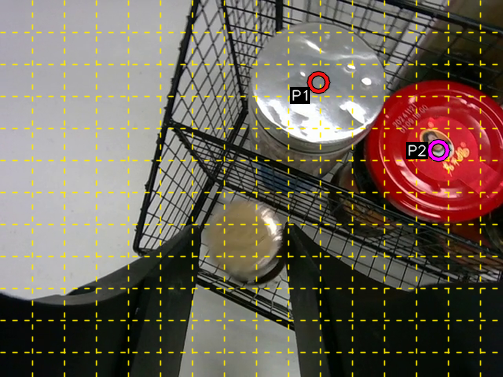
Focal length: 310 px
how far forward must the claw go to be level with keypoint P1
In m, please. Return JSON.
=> {"value_m": 0.037}
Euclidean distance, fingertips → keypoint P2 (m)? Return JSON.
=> {"value_m": 0.095}
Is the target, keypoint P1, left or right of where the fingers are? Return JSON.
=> {"value": "right"}
